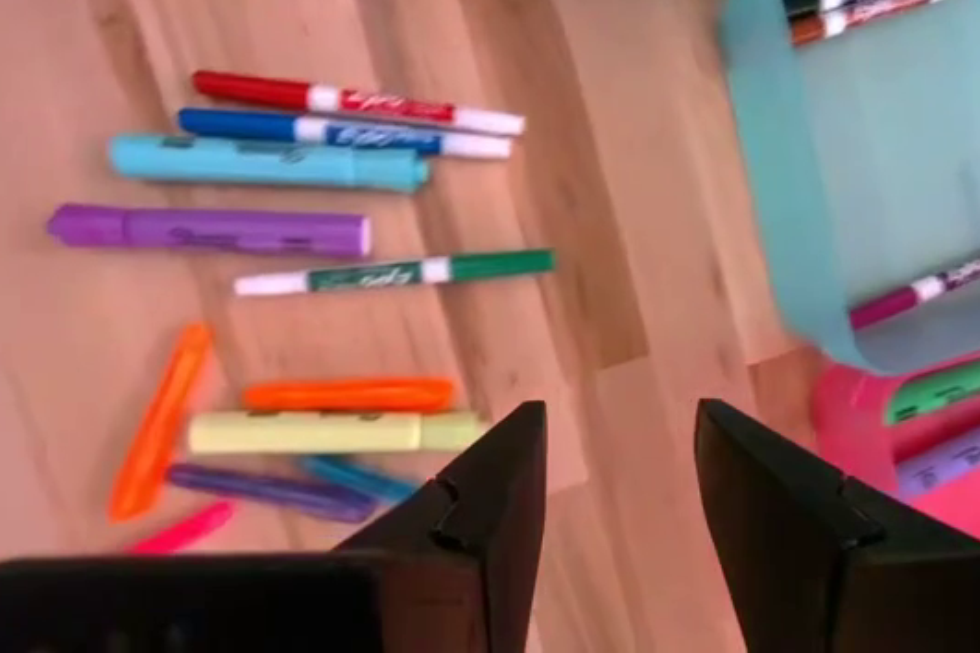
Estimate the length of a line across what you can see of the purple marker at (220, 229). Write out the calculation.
True size: about 12.2 cm
Edges: (48, 223), (369, 236)
Size in the image = sqrt((369 - 48)^2 + (236 - 223)^2) = 321 px
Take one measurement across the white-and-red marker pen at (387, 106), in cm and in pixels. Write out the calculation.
True size: about 13.7 cm
Edges: (193, 82), (523, 123)
Size in the image = sqrt((523 - 193)^2 + (123 - 82)^2) = 333 px
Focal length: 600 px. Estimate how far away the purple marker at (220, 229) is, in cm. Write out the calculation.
Distance = focal length * true size / size in the image = 600 * 12.2 / 321 = 22.8 cm
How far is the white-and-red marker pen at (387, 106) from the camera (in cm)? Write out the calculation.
Distance = focal length * true size / size in the image = 600 * 13.7 / 333 = 24.7 cm
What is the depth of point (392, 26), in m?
0.26
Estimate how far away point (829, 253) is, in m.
0.23
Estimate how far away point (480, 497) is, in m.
0.07
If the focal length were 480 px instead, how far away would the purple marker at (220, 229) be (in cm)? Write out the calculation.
Distance = focal length * true size / size in the image = 480 * 12.2 / 321 = 18.2 cm
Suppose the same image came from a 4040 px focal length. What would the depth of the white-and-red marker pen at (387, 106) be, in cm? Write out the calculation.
Distance = focal length * true size / size in the image = 4040 * 13.7 / 333 = 166.2 cm
